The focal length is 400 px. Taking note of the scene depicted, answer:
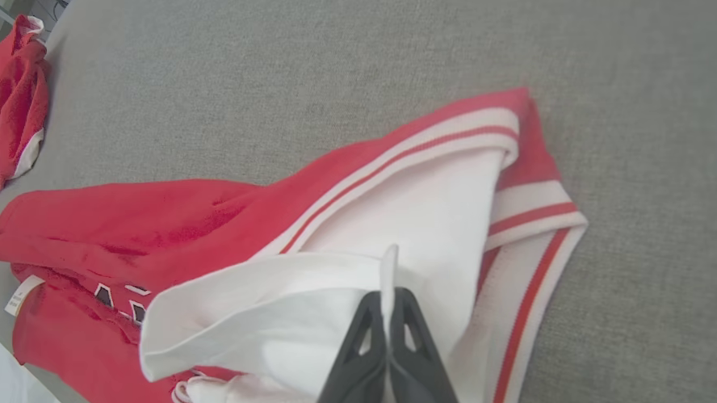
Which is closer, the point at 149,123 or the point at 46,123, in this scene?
the point at 149,123

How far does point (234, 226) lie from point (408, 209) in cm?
9.7

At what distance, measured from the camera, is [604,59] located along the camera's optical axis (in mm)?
138

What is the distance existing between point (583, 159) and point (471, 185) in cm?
4.6

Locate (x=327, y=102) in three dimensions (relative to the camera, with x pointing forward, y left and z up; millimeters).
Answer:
(203, 15, 49)

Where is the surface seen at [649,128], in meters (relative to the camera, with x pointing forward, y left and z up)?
(0.123, -0.093, 0.024)

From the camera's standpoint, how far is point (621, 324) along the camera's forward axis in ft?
0.364

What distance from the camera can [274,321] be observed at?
0.124 meters

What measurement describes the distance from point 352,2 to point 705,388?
0.225 metres

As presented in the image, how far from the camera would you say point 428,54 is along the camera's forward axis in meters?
0.181

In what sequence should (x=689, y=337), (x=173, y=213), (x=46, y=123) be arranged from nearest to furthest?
(x=689, y=337)
(x=173, y=213)
(x=46, y=123)

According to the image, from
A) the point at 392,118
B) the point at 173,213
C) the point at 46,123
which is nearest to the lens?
the point at 392,118

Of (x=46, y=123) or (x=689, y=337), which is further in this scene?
(x=46, y=123)

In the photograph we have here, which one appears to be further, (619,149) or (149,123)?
(149,123)

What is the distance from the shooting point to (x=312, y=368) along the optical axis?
121 mm

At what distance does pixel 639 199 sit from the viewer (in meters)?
0.118

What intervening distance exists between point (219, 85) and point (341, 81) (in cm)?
10.5

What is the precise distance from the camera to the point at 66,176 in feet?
1.178

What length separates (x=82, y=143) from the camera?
0.361m

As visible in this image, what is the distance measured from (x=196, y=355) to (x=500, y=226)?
0.111 m

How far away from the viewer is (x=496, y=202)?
0.427ft

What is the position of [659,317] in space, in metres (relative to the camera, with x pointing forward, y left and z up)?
(0.107, -0.087, -0.033)

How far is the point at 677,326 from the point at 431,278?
0.071 meters
